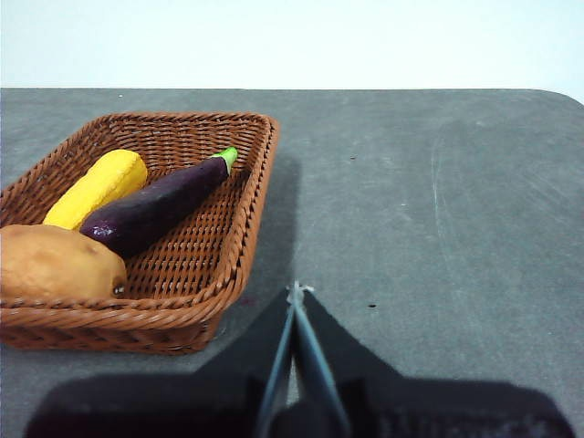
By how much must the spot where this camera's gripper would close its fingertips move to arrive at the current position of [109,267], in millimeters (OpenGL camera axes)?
(-115, -4, -117)

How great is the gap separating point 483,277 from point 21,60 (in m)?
0.804

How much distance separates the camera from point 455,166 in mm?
471

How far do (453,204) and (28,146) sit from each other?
513mm

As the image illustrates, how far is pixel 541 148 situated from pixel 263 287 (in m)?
0.403

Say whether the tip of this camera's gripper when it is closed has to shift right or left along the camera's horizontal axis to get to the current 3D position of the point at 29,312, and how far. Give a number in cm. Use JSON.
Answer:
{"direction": "left", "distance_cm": 13.5}

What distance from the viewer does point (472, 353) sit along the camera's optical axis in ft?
0.846

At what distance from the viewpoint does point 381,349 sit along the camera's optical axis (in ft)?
0.854

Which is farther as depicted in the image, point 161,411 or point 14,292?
point 14,292

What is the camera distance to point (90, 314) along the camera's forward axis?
20.5cm

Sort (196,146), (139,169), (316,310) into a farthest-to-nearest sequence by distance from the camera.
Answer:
1. (196,146)
2. (139,169)
3. (316,310)

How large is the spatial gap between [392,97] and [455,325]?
0.491 meters

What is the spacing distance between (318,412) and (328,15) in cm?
67.4

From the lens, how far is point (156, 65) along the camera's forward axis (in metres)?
0.710

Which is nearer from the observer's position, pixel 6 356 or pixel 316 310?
pixel 316 310

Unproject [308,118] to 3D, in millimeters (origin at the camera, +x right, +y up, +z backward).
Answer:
(14, 146, -603)

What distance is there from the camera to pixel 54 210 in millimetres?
303

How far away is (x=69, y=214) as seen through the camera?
0.299m

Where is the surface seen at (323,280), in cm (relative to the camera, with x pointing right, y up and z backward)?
(1.9, -4.8, -31.4)

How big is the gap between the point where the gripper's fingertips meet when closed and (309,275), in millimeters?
187

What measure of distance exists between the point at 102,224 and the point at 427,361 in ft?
0.763

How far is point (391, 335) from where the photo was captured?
270 millimetres

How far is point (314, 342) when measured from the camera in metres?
0.091

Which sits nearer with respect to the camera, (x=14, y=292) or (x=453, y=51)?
(x=14, y=292)

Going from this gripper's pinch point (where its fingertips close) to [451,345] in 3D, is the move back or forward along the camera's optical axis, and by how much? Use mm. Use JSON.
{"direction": "forward", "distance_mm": 130}

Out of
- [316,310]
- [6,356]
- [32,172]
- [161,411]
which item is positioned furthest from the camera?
[32,172]

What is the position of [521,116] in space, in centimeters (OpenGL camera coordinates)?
(32.1, 14.7, -59.7)
